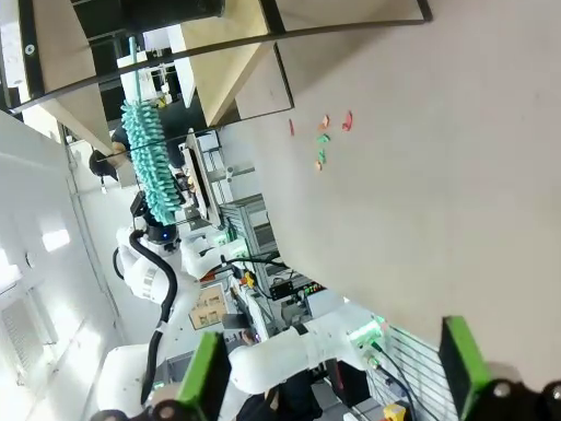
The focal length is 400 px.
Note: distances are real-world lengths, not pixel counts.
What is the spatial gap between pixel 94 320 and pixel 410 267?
5.18m

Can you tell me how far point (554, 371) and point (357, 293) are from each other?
417mm

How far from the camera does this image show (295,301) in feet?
9.03

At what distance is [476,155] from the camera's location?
1.071 ft

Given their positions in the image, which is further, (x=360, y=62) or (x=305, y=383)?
(x=305, y=383)

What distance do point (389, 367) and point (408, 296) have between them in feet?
1.73

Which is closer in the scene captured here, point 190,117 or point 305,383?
point 190,117

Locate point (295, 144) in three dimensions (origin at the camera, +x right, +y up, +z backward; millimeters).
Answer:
(30, 128, -770)

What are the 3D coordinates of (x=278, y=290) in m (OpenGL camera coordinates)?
(-0.015, -0.533, -2.627)

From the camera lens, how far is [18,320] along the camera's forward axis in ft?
8.91

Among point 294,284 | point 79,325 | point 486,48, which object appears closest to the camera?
point 486,48

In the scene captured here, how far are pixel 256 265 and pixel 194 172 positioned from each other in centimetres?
68.9

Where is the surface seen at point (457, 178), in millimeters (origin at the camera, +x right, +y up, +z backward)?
(171, 32, -361)

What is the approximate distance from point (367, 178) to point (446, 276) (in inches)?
7.02

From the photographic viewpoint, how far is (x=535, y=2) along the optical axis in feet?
0.69

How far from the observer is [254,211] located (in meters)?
2.69

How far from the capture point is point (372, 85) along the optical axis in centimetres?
45.3

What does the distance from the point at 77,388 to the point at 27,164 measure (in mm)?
2624

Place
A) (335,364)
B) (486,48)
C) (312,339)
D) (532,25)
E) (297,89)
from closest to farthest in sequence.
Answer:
(532,25) < (486,48) < (297,89) < (312,339) < (335,364)

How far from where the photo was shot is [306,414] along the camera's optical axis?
9.648 feet

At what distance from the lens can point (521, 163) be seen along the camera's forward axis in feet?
0.91

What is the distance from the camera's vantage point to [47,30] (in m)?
0.27

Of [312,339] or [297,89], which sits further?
[312,339]
